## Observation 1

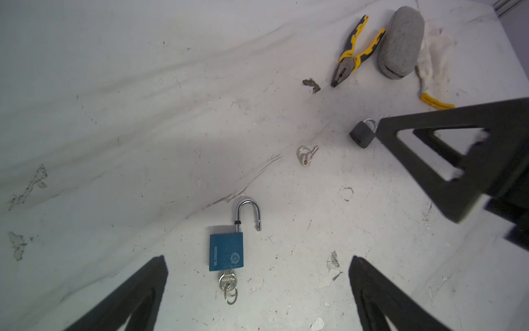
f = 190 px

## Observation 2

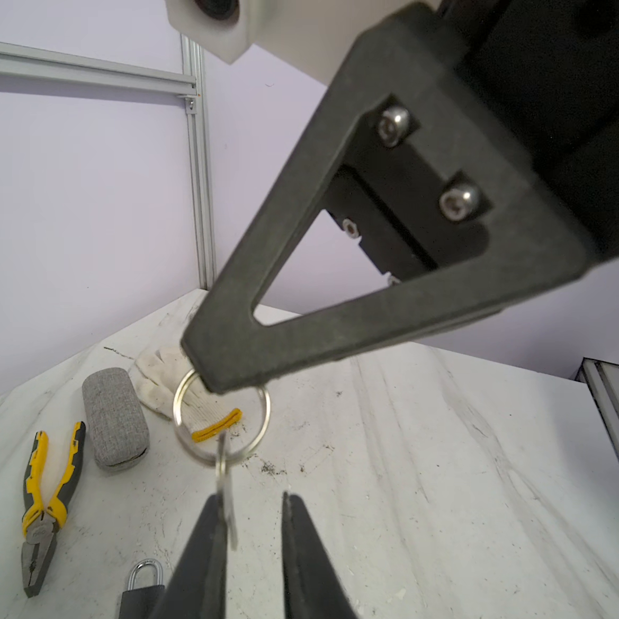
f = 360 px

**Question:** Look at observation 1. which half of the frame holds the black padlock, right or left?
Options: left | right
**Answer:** right

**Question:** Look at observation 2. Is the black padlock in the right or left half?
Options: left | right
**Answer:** left

